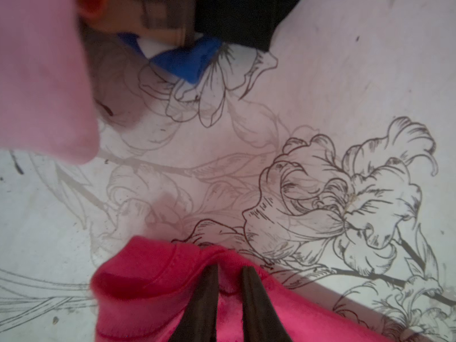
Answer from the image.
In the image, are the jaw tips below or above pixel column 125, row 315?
above
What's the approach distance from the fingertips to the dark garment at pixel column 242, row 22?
about 1.9 centimetres
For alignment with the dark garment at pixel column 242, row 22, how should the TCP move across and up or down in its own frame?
right: 0.4 centimetres / up: 10.0 centimetres
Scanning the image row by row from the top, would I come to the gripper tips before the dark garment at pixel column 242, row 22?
no
